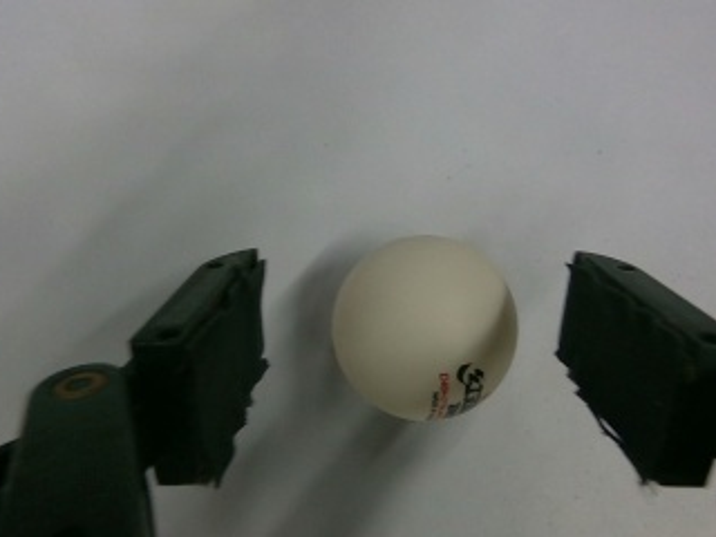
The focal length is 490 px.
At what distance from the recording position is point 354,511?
11.9 cm

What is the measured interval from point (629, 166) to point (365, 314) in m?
0.099

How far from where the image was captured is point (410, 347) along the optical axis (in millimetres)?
90

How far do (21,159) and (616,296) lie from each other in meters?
0.137

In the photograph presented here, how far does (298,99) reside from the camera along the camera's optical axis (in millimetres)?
132

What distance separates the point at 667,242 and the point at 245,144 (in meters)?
0.123

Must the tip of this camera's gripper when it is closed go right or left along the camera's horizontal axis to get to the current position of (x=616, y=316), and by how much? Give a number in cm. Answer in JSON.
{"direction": "right", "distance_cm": 3.1}

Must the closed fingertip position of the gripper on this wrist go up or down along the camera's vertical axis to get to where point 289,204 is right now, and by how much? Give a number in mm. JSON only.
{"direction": "up", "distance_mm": 24}

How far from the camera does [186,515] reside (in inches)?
4.52

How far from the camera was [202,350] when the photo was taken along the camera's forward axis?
0.228 ft

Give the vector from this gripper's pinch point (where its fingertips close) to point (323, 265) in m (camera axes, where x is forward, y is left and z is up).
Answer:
(0.013, 0.021, 0.008)

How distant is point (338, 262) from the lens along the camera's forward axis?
127 millimetres

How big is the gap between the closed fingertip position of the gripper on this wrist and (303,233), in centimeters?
3.4

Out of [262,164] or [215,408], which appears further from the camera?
[262,164]

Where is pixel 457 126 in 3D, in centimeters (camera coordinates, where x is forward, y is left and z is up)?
(13.6, -2.8, 4.0)

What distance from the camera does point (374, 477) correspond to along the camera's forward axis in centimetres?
12.1

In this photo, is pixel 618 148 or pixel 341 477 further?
pixel 618 148

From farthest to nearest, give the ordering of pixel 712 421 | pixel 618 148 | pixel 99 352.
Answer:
pixel 618 148 > pixel 99 352 > pixel 712 421

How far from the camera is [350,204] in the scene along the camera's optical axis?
0.425 ft

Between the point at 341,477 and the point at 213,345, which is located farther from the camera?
the point at 341,477

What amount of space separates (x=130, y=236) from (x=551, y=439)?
121 mm

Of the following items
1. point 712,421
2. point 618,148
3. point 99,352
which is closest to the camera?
point 712,421

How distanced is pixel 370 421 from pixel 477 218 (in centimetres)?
6.1

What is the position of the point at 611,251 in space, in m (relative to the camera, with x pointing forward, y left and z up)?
(0.136, -0.072, 0.005)

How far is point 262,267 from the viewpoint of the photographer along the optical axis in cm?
12.3

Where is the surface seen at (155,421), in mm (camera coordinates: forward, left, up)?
(68, 28, -22)

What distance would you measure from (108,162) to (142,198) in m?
0.013
